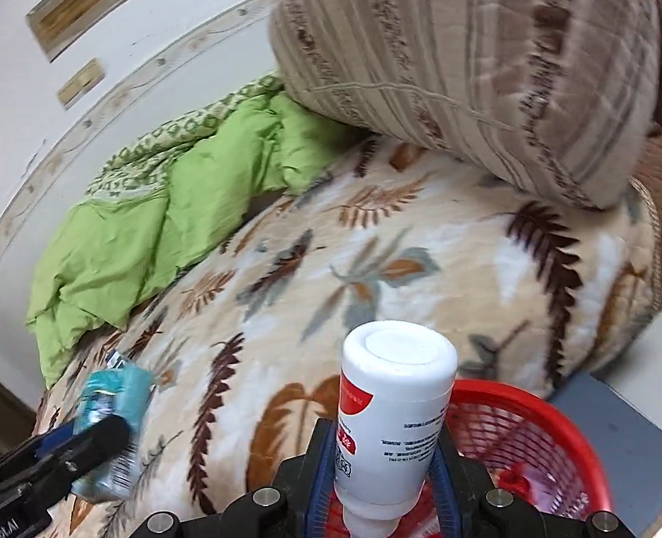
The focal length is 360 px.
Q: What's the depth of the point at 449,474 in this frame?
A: Approximately 3.1 in.
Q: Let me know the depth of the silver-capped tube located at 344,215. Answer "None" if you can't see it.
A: None
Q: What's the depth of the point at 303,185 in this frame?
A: Approximately 28.8 in.
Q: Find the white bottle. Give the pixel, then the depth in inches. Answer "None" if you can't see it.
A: 394,416, 3.1 in
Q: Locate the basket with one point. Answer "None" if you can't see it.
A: 554,428
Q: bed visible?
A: Yes.
